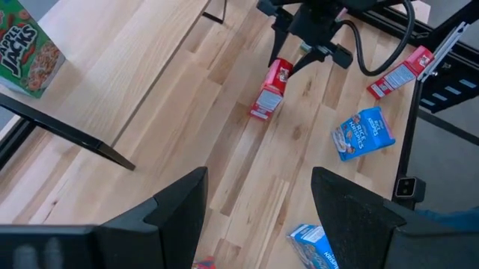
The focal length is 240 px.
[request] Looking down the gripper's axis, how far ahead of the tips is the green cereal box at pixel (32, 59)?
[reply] ~8.4in
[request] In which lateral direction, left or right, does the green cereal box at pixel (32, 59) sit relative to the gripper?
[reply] Left
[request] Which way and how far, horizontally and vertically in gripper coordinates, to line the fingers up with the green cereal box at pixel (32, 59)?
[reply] 10.6in to the left; 1.7in up
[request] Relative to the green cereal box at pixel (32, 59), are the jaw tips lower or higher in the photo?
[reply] Lower
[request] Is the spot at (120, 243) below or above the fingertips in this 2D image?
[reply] Below
